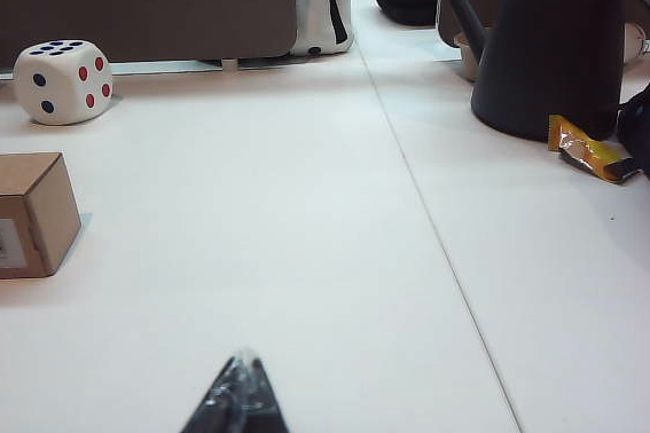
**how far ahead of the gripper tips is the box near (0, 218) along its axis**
0.206 meters

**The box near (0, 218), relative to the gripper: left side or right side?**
Left

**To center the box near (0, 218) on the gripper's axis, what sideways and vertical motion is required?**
0.187 meters left / 0.132 meters down

